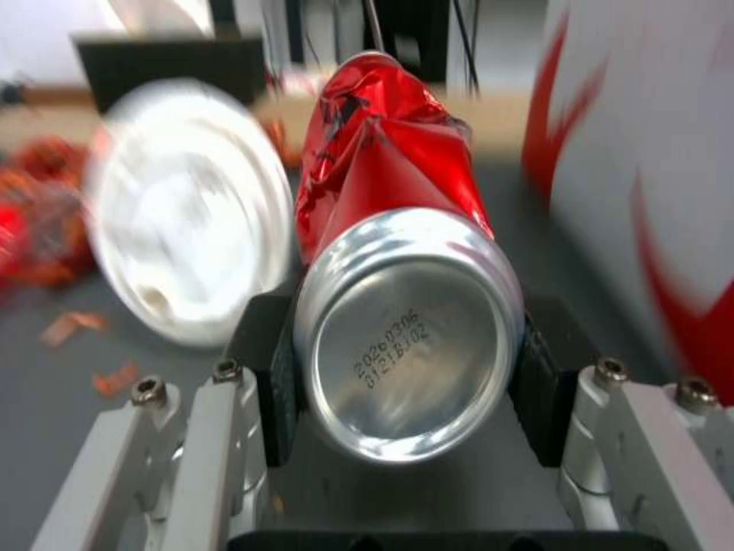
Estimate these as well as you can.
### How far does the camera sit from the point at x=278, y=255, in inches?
approximately 7.3 inches

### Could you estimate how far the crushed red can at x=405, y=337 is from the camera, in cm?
approximately 9.6 centimetres

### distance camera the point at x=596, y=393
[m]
approximately 0.082 metres

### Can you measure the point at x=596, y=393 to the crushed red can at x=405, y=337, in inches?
approximately 1.7 inches

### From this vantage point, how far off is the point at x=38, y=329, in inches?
approximately 8.5 inches

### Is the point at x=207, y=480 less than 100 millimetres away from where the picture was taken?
yes

